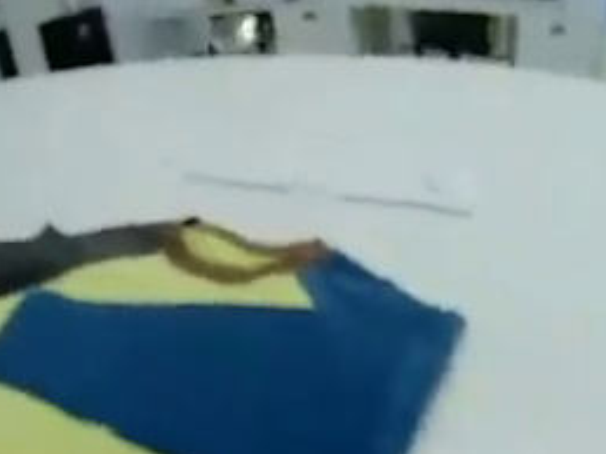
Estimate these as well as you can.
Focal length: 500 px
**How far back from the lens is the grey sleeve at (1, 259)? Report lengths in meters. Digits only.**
0.39

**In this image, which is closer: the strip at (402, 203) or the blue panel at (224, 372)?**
blue panel

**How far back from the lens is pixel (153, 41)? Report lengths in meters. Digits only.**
2.74

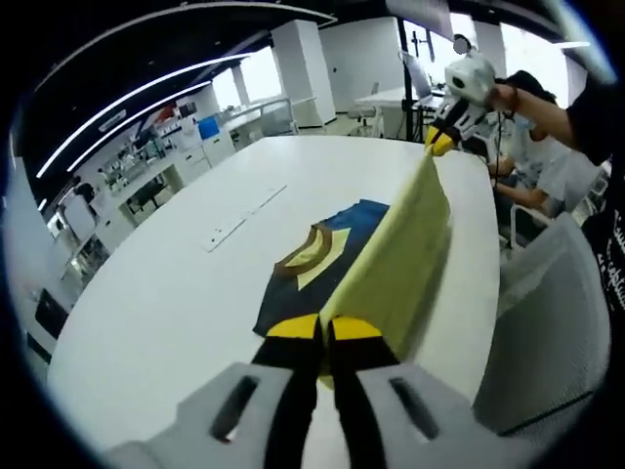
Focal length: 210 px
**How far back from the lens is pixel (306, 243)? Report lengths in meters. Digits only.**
0.40

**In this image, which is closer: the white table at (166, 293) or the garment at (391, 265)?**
garment

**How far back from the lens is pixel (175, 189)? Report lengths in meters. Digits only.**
2.15

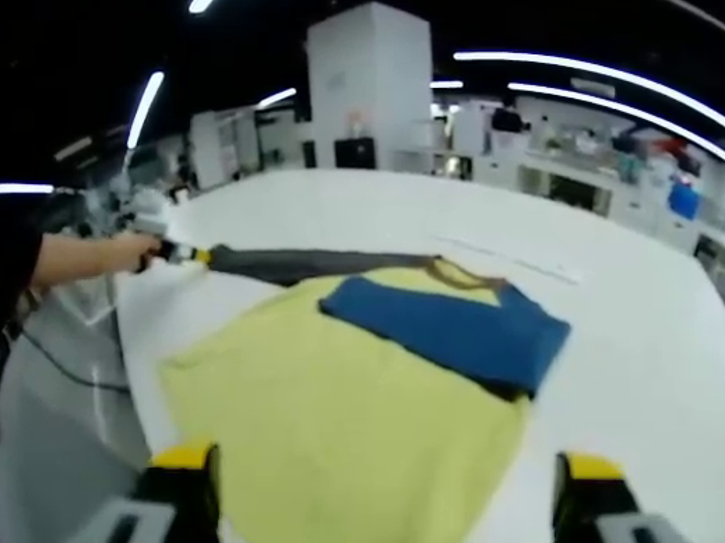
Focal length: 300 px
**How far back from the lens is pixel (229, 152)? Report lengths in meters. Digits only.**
4.75

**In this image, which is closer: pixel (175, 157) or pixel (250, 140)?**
pixel (175, 157)

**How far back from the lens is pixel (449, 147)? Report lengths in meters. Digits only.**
2.43

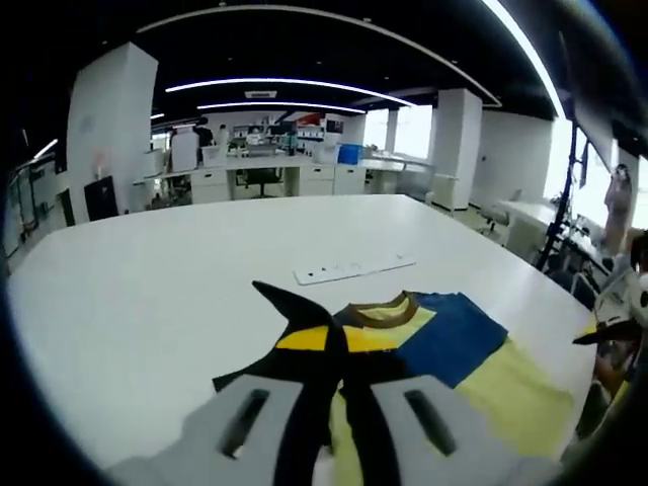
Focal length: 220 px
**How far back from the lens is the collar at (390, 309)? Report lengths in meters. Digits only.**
0.35

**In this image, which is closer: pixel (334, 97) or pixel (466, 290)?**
pixel (466, 290)

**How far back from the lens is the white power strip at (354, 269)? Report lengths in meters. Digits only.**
0.46

